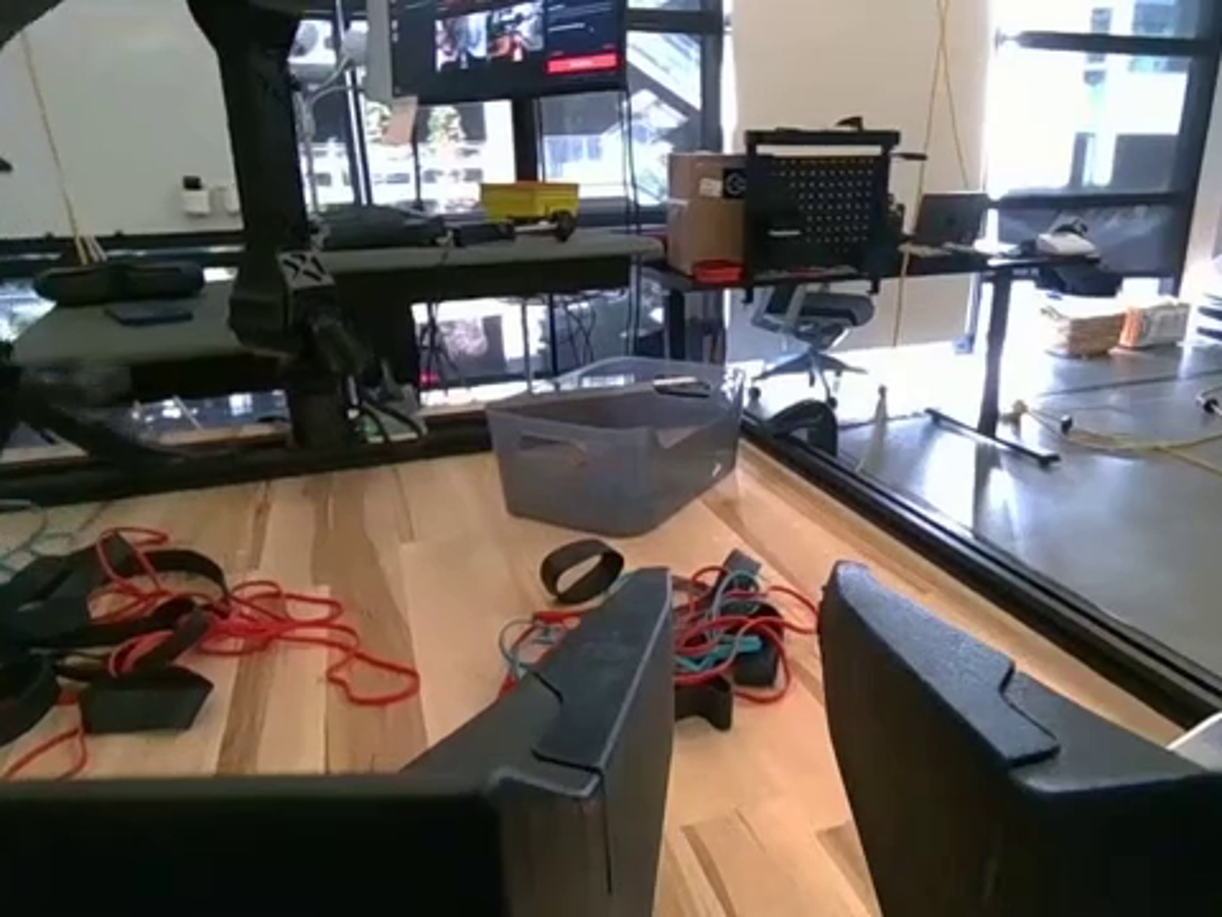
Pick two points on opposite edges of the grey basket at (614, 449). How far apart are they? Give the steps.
Physical size ≈ 19.4 cm
Edges: (492, 433), (733, 458)
Size in the image = √((733 - 492)² + (458 - 433)²) = 242 px
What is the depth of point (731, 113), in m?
3.50
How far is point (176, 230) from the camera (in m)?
2.76
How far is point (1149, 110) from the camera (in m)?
4.56
